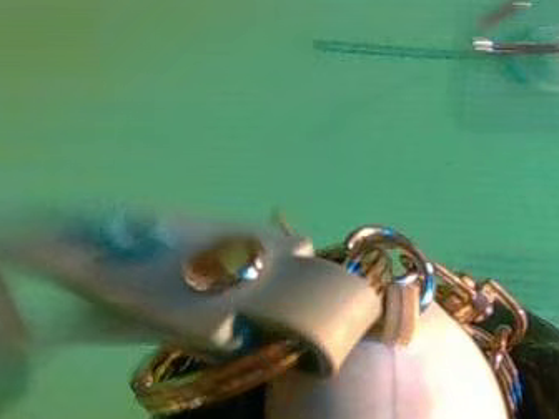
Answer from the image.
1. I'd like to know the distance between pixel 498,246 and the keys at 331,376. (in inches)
They're about 4.7 inches apart.
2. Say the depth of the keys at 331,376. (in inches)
Its depth is about 2.6 inches.
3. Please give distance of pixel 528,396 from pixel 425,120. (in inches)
5.6 inches or so.
